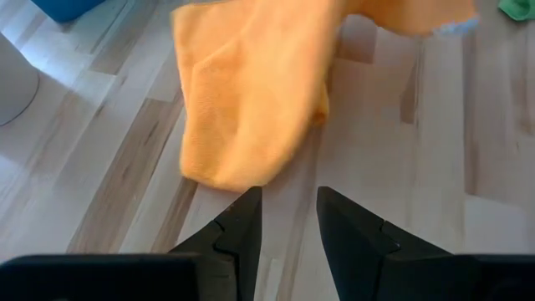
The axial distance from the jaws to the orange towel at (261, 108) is 5.3 in.
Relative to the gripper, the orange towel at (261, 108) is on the left.
